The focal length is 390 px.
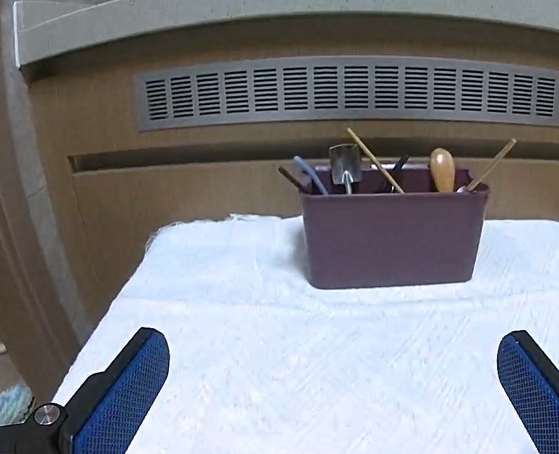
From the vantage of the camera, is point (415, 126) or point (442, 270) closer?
point (442, 270)

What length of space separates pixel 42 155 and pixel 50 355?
1.097 feet

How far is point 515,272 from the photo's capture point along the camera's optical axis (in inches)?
15.02

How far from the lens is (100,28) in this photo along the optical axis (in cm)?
42.9

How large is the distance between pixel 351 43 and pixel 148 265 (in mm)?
367

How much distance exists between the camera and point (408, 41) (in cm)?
41.6

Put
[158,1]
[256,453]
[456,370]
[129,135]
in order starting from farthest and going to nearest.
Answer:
[129,135], [158,1], [456,370], [256,453]

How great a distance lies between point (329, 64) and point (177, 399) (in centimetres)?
39.6

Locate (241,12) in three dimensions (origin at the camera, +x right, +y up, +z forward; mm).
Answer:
(-52, 250, 406)

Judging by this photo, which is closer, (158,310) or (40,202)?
(158,310)

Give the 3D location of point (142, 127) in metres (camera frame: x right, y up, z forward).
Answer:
(-0.194, 0.136, 0.507)

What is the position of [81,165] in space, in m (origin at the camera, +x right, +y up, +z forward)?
(-0.320, 0.094, 0.560)

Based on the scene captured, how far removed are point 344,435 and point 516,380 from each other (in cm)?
18.2

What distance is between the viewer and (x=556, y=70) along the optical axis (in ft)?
1.287

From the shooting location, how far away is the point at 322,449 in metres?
0.229

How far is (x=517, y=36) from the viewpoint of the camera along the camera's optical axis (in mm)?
386

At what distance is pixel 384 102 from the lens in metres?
0.452

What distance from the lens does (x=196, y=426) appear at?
25.3cm

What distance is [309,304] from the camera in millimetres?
375

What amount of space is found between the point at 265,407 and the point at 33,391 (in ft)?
2.156

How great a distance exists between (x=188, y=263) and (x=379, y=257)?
0.227 metres

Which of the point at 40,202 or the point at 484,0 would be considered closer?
the point at 484,0

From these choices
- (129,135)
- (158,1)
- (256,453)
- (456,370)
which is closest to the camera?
(256,453)
